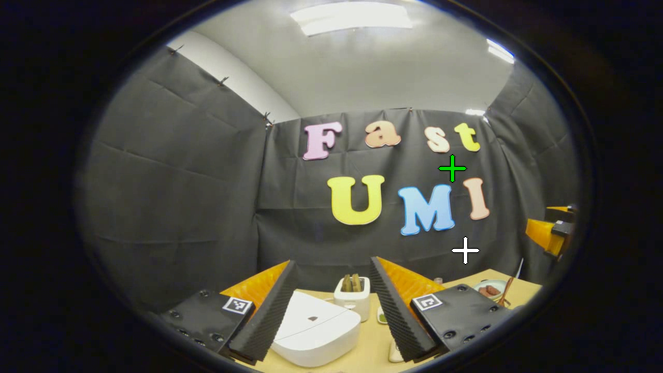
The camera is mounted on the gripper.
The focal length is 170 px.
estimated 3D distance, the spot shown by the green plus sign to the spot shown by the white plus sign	25.9 inches.
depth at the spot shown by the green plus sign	37.3 inches.
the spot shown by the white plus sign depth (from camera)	30.0 inches.
